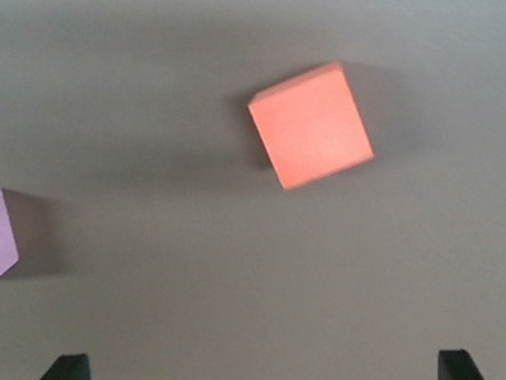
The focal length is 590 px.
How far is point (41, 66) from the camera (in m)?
0.42
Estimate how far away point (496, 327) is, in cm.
46.3
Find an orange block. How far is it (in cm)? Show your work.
Position in the image: (307, 118)
Edges: (292, 78), (328, 174)
Apparent size = sqrt((328 - 292)^2 + (174 - 78)^2) = 103 px
Real size: about 6.5 cm
Distance = focal length * real size / apparent size = 590 * 6.5 / 103 = 37.2 cm
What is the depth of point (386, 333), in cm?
46.7
